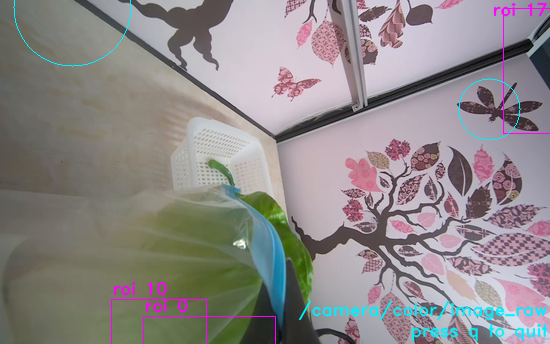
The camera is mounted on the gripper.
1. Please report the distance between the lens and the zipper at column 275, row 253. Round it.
9 centimeters
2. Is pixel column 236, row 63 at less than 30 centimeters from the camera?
No
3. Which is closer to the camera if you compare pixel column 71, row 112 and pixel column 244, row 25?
Pixel column 71, row 112
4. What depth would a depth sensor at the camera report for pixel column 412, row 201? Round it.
71 centimeters
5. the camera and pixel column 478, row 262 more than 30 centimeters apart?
Yes
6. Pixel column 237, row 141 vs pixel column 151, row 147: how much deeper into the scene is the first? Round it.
12 centimeters
